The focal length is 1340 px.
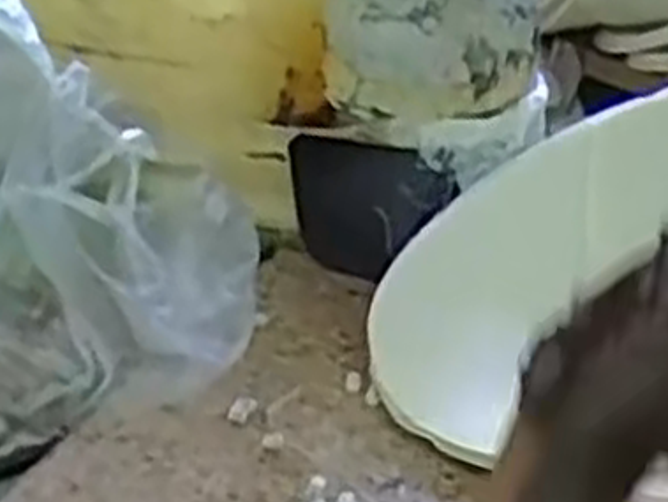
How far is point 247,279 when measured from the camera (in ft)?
1.652

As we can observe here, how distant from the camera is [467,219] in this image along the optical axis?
49.7 cm

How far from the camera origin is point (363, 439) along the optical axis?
1.530ft

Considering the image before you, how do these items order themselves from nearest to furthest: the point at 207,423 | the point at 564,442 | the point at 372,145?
the point at 564,442 < the point at 207,423 < the point at 372,145

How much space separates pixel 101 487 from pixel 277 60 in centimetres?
19.3

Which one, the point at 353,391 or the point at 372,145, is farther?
the point at 372,145

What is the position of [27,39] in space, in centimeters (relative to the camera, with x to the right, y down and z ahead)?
(-11.0, -7.6, 48.7)

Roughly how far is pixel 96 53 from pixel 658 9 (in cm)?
27.4

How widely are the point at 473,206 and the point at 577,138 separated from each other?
48mm

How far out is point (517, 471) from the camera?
19.2 centimetres

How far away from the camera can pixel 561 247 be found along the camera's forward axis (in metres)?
0.503

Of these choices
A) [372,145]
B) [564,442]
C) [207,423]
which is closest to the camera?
[564,442]

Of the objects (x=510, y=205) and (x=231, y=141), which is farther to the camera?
(x=231, y=141)

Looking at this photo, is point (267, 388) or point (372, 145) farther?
point (372, 145)

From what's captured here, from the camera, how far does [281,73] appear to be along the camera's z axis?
21.88 inches

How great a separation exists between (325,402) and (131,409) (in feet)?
0.224

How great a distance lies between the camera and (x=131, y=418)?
47.1cm

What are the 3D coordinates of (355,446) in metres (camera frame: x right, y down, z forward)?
(0.007, 0.067, 0.464)

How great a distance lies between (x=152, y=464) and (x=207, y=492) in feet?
0.080

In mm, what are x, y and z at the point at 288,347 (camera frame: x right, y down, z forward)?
(-17, 37, 510)

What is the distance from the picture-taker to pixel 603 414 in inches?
7.31

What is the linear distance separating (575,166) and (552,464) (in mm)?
323

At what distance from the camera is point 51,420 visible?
48.3 centimetres
